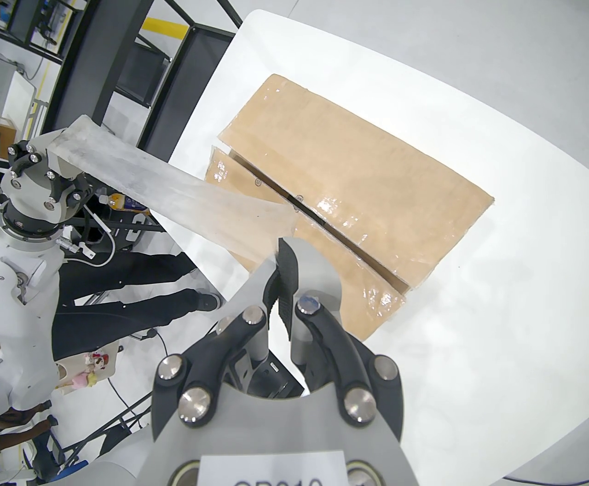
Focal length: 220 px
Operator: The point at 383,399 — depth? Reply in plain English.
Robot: The point at 383,399 appears at a camera distance of 5.9 cm.
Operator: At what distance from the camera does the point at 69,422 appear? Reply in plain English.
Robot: From where the picture was taken, the point at 69,422 is about 116.4 cm away.
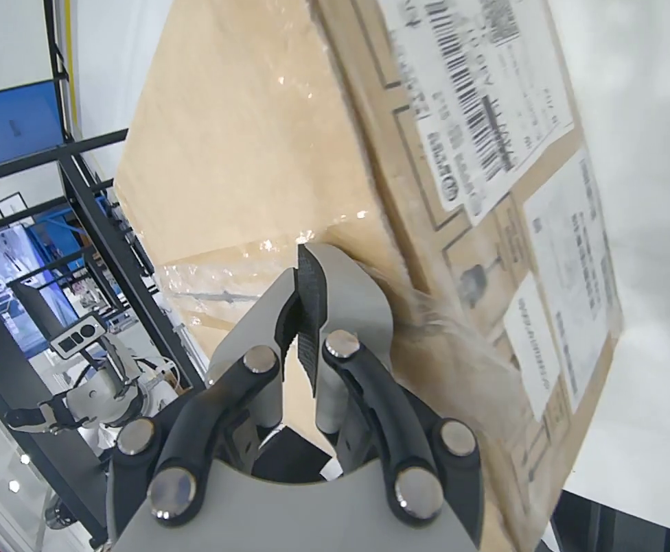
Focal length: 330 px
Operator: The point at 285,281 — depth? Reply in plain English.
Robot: The point at 285,281 appears at a camera distance of 11.1 cm.
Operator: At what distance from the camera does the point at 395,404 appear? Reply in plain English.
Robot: From where the picture was taken, the point at 395,404 is about 7.1 cm away.
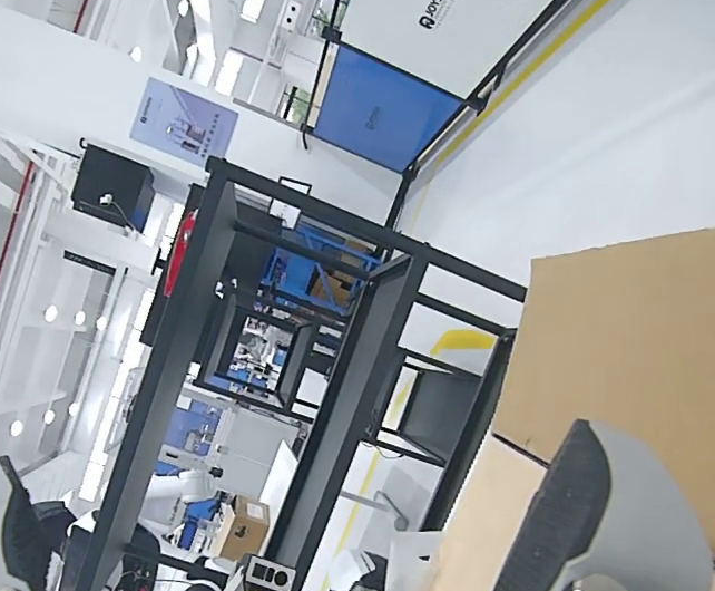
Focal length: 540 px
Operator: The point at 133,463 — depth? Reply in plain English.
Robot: The point at 133,463 appears at a camera distance of 74.5 cm.
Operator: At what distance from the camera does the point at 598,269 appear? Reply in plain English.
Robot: From where the picture was taken, the point at 598,269 is about 29.8 cm away.
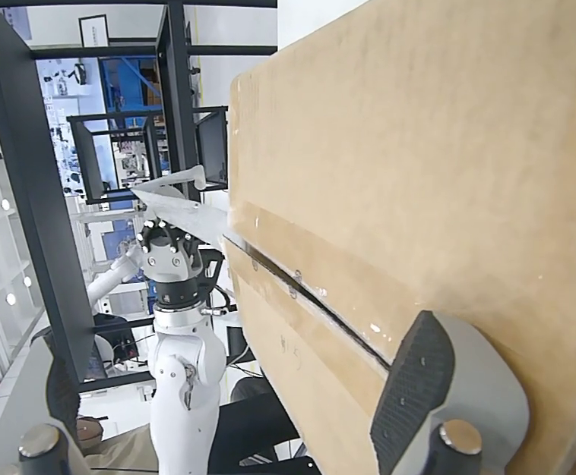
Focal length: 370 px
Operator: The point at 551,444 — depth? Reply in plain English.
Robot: The point at 551,444 appears at a camera distance of 7.8 cm.
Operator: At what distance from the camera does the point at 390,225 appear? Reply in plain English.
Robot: From where the picture was taken, the point at 390,225 is about 13.4 cm away.
